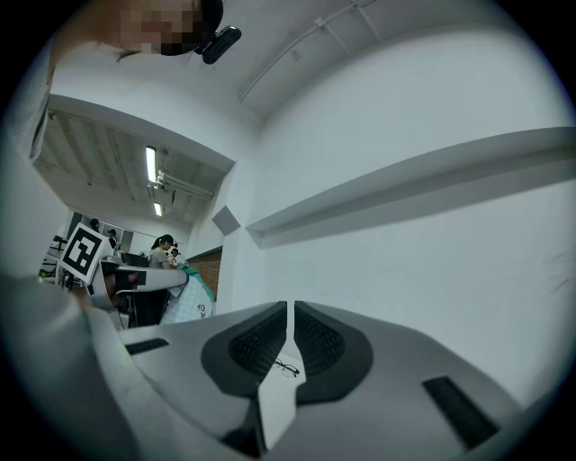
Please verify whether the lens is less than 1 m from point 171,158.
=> No
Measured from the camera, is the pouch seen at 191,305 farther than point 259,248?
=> No
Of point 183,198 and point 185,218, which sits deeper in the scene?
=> Point 185,218
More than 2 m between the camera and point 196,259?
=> Yes
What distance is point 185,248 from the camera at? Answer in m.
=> 5.27 m
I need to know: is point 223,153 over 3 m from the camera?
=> No
